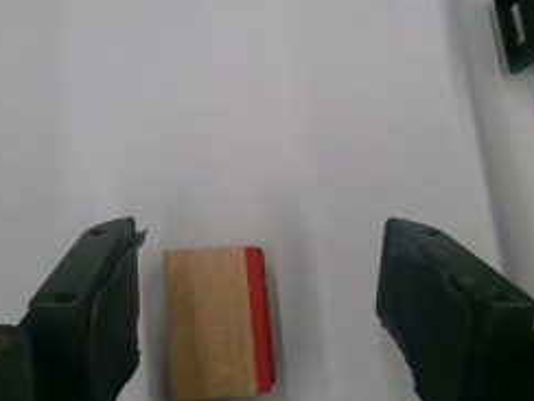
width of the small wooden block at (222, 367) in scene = 24 millimeters
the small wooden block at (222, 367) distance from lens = 114 millimeters
